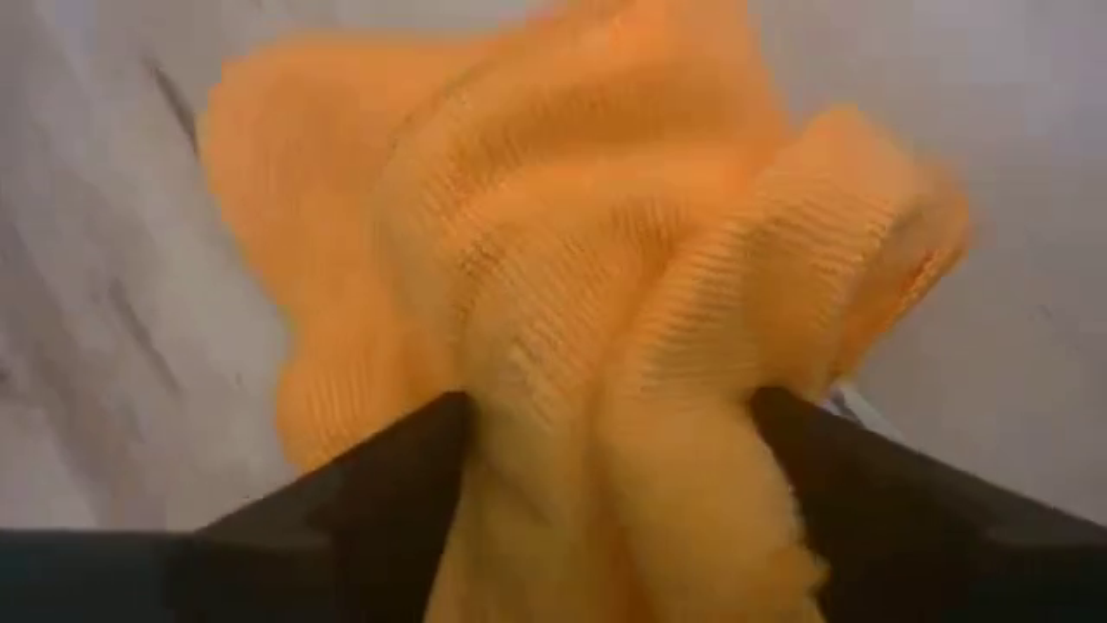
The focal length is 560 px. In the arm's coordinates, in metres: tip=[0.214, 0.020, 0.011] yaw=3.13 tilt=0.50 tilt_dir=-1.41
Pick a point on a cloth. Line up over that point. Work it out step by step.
Cloth: at (588, 260)
Spot straight below the gripper: (611, 411)
Error right in the picture ≈ -0.004 m
Error up in the picture ≈ 0.027 m
Picture right, in the arm's axes = (cos(yaw), sin(yaw)) = (cos(3.13), sin(3.13)) = (-1.000, 0.012)
Picture up, in the arm's axes = (-sin(yaw), cos(yaw)) = (-0.012, -1.000)
Move = error right × picture right + error up × picture up = -0.004 × (-1.000, 0.012) + 0.027 × (-0.012, -1.000) = (0.004, -0.027) m
Target = tip + move = (0.214, 0.020) + (0.004, -0.027) = (0.218, -0.007) m
Distance to move = √(0.004² + (-0.027)²) = 0.027 m
Already lined up (within 0.02 m)? 0.027 ≥ 0.02, so no
